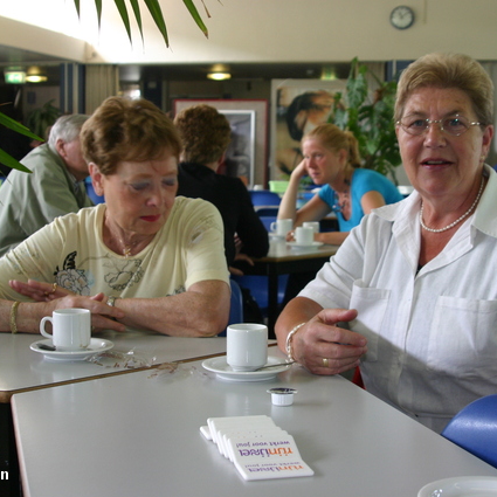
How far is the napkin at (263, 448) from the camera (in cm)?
100.5
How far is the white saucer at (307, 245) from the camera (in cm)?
381.4
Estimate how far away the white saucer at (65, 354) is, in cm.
155.2
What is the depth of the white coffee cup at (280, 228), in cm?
430.5
